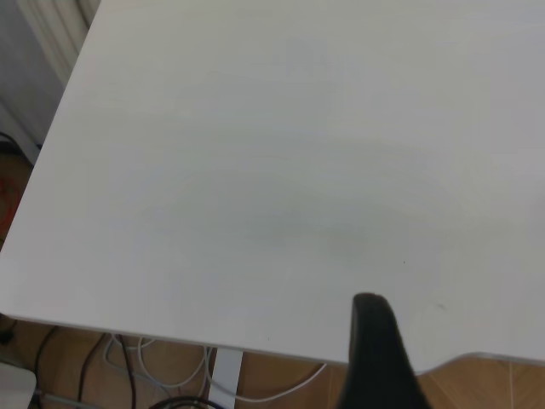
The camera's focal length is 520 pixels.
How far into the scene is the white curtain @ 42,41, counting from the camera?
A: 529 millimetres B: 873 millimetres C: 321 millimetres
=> B: 873 millimetres
